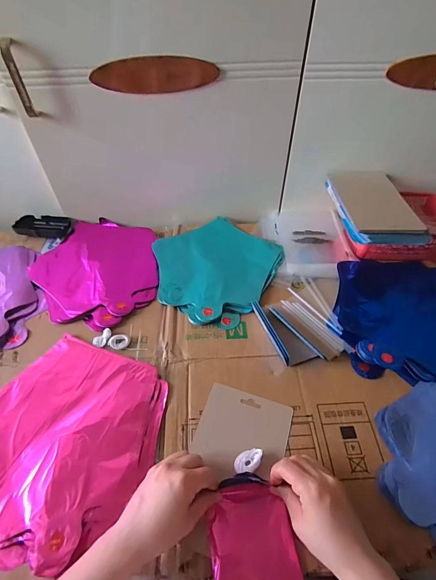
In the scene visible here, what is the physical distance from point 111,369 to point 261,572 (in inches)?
11.60

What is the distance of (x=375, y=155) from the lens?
67.3 centimetres

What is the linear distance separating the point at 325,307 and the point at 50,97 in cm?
56.3

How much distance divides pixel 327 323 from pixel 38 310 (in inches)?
18.98

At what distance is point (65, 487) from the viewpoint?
0.367m

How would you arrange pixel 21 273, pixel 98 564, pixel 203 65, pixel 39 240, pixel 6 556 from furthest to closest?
pixel 39 240
pixel 21 273
pixel 203 65
pixel 6 556
pixel 98 564

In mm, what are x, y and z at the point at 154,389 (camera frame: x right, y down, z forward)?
(-88, 138, 449)

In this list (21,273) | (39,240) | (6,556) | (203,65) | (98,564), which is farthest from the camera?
(39,240)

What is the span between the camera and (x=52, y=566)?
32.9cm

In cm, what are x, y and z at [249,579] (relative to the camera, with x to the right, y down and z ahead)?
(3.1, 28.8, 32.2)

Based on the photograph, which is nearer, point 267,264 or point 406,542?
point 406,542

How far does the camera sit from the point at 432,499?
36.3cm

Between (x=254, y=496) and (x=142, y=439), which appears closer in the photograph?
(x=254, y=496)

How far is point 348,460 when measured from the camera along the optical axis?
40.0 cm

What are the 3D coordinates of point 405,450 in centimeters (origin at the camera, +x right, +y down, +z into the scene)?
(23.0, 19.7, 39.7)

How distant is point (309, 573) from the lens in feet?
1.099

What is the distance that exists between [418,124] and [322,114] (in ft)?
0.614

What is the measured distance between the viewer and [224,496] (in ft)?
1.215

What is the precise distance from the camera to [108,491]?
0.370 m

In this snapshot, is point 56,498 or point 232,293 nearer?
point 56,498

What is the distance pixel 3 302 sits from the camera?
552 millimetres

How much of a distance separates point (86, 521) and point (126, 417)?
113mm

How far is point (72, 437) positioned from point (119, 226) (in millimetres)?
441
